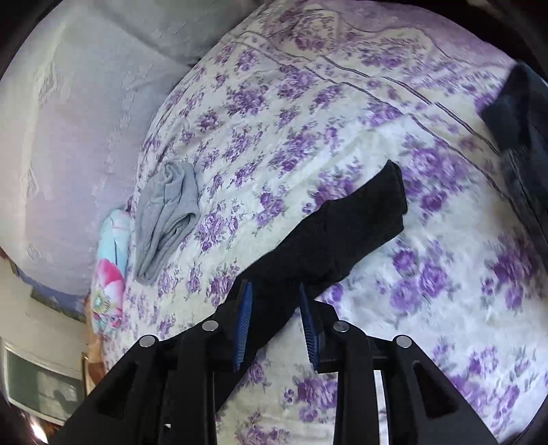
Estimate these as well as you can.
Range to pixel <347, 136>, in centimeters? Around 18.3 cm.
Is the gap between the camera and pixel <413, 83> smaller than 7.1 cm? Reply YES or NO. NO
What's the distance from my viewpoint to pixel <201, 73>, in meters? That's 0.364 m.
